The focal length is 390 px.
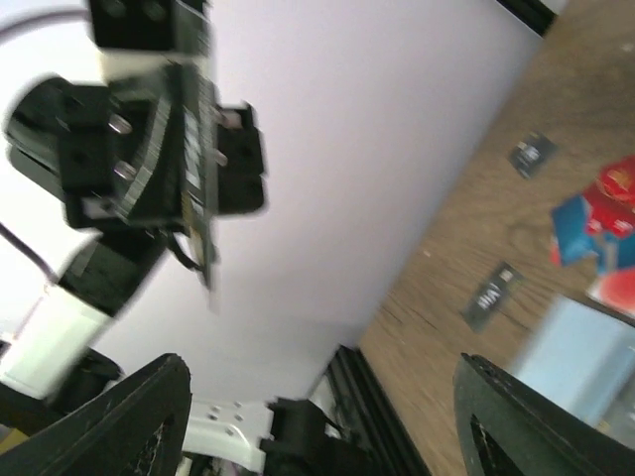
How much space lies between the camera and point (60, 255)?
65.7cm

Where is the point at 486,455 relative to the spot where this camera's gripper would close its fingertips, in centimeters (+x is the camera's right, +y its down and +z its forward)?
(3.4, 1.1, -1.5)

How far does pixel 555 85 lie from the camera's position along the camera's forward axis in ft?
1.831

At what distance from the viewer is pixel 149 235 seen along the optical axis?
295mm

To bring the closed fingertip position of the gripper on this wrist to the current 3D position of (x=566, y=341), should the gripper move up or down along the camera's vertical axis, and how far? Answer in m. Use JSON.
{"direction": "down", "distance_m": 0.052}

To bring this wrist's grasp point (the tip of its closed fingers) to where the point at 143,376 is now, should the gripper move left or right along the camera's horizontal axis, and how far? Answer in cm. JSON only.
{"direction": "left", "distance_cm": 3.6}

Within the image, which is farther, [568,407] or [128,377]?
[568,407]

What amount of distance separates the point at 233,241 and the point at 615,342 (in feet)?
1.903

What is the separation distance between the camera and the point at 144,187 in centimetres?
15.9

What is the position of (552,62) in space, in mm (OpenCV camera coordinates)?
(370, -273, 598)

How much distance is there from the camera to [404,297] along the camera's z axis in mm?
642

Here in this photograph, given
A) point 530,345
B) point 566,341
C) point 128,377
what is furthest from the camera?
point 530,345

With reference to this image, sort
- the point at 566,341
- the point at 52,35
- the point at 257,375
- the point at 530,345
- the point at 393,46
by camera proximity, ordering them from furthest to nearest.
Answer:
the point at 257,375 → the point at 393,46 → the point at 52,35 → the point at 530,345 → the point at 566,341

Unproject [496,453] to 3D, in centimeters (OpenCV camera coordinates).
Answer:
(3.7, 4.5, 7.9)

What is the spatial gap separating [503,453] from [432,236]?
0.613 m

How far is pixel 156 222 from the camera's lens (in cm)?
18.1

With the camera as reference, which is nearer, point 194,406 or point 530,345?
point 530,345

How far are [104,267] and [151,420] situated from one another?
0.248 metres

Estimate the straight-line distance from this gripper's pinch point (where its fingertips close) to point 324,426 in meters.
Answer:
0.424

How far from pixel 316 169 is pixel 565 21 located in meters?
0.476

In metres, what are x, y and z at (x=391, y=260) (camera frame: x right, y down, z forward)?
(0.150, 0.044, 0.765)

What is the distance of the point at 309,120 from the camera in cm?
70.1

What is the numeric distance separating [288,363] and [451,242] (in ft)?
1.328

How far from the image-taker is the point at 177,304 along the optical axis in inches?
28.68

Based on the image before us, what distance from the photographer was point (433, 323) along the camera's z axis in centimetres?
53.5

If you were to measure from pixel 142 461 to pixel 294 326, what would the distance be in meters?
0.700
